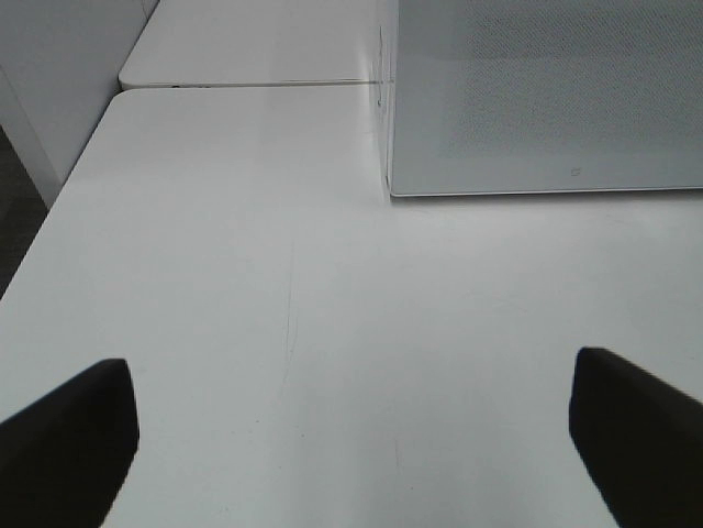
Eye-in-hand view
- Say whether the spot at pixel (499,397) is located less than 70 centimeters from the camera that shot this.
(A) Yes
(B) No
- (A)
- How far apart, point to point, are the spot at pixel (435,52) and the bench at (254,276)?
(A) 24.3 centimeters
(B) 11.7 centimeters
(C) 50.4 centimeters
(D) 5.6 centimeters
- (A)
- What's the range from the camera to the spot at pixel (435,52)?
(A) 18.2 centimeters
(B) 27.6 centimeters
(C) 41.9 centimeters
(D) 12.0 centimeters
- (C)
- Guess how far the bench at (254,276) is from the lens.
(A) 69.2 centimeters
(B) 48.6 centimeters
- (B)
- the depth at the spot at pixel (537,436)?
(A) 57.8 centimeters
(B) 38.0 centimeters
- (B)
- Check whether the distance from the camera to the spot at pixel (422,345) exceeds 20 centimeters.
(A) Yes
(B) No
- (A)
